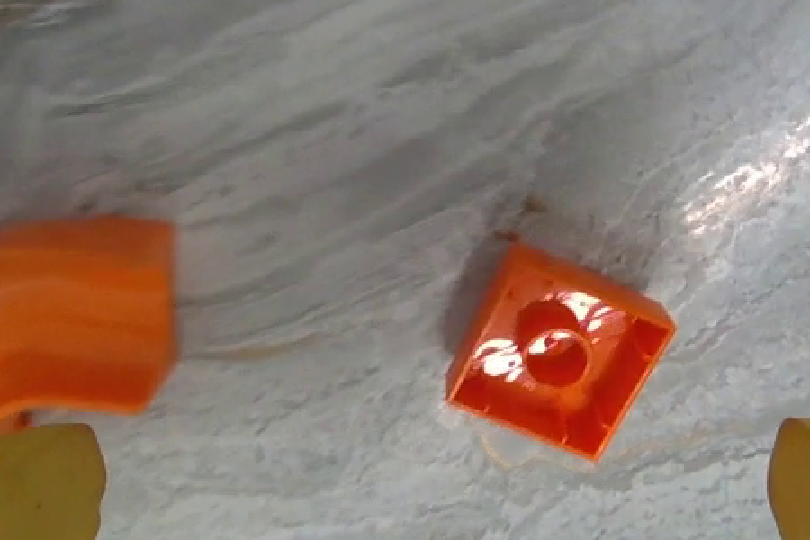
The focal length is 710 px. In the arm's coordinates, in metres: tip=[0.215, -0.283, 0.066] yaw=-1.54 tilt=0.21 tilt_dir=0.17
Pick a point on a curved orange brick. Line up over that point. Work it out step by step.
Curved orange brick: pixel (36, 314)
Spot straight below the gripper: (440, 317)
Gap right in the picture ≈ -0.075 m
Gap up in the picture ≈ 0.005 m
Picture right, in the arm's axes = (cos(yaw), sin(yaw)) = (cos(-1.54), sin(-1.54)) = (0.031, -1.000)
Picture up, in the arm's axes = (-sin(yaw), cos(yaw)) = (1.000, 0.031)
Move = gap right × picture right + gap up × picture up = -0.075 × (0.031, -1.000) + 0.005 × (1.000, 0.031) = (0.003, 0.075) m
Target = tip + move = (0.215, -0.283) + (0.003, 0.075) = (0.218, -0.208) m
Distance to move = √(0.003² + 0.075²) = 0.075 m
Lined up already (within 0.02 m)? 0.075 ≥ 0.02, so no
